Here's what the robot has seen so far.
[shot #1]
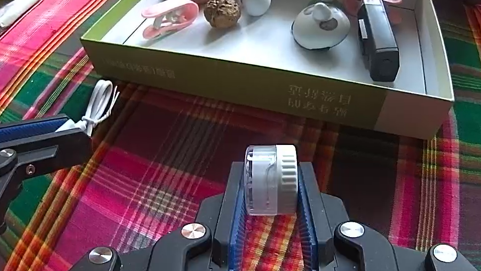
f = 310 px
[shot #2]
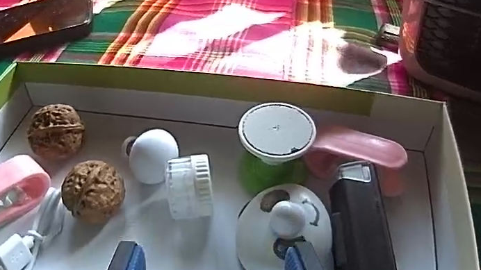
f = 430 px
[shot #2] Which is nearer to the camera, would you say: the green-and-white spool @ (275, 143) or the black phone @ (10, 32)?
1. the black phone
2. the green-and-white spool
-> 2
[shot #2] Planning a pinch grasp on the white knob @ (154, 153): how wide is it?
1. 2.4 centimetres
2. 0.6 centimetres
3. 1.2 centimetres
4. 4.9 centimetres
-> 1
